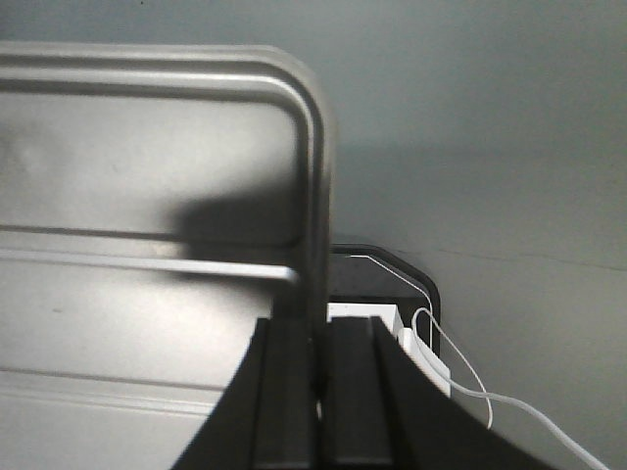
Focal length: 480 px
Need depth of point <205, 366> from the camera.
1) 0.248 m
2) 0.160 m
2)
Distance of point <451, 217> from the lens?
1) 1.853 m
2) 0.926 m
2)
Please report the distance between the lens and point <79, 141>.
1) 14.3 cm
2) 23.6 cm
1)
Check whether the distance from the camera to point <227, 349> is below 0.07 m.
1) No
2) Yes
1)
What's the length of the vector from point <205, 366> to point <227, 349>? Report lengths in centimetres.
1.1 cm.
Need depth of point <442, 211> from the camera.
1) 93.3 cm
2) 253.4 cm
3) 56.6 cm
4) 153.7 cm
1)
